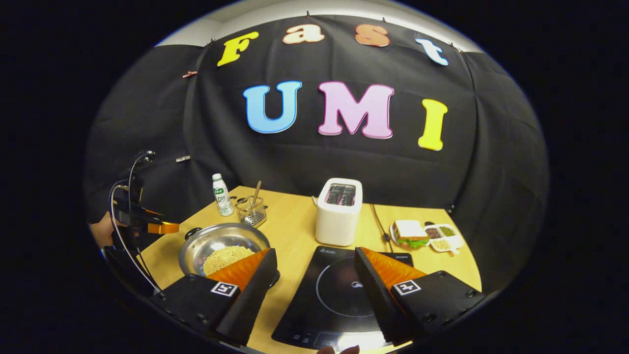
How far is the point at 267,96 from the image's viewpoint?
0.70 meters

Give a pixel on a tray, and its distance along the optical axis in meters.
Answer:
(441, 244), 0.379 meters

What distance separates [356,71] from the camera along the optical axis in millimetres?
608

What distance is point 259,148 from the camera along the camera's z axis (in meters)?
0.83

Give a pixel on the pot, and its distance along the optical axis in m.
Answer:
[216,243], 0.374 m

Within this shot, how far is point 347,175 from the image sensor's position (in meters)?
0.83

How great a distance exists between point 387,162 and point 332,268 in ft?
2.15

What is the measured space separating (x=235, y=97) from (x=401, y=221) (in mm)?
1069

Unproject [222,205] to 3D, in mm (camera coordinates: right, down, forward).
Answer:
(-386, 117, 582)

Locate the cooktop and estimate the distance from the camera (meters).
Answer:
[339, 295], 0.251 meters

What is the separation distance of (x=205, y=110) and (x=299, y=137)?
2.113 ft

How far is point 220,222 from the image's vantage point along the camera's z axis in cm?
56.6

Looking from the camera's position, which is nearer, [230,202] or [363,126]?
[230,202]

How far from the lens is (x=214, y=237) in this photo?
14.95 inches

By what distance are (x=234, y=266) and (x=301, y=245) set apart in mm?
416

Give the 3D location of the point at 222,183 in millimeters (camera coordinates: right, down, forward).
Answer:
(-372, 11, 568)

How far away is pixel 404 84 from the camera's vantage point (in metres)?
0.58

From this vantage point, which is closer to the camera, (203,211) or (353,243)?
(353,243)

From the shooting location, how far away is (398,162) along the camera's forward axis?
752 mm

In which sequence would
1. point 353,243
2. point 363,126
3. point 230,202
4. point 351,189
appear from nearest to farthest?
point 353,243, point 351,189, point 230,202, point 363,126
